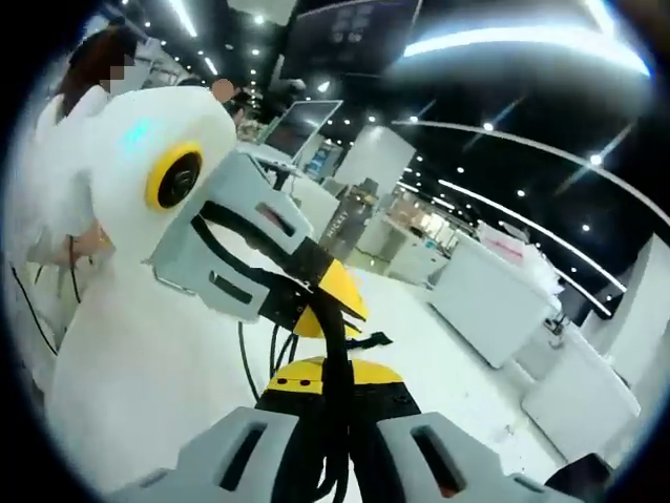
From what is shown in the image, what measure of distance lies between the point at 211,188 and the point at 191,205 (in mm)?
16

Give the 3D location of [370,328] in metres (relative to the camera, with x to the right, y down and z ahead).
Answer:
(0.069, 0.152, 0.419)

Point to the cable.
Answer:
[337, 346]

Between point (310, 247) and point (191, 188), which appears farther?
point (310, 247)

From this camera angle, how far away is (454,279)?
66.1cm

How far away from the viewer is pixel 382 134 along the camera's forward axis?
14.757 feet

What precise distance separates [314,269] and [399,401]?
87mm

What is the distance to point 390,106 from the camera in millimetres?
3743

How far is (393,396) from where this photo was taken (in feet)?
0.217

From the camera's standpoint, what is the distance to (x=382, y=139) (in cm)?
453.1

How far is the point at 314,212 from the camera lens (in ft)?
7.042

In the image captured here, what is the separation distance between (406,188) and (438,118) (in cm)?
236.6

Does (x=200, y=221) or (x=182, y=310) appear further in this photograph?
(x=182, y=310)

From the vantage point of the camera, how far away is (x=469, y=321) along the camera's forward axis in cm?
57.5

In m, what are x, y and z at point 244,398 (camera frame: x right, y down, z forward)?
(-0.094, 0.148, 0.176)

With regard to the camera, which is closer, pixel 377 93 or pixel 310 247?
pixel 310 247

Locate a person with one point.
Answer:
[62, 156]

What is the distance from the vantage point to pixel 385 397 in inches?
2.60

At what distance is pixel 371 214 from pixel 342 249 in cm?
9.1
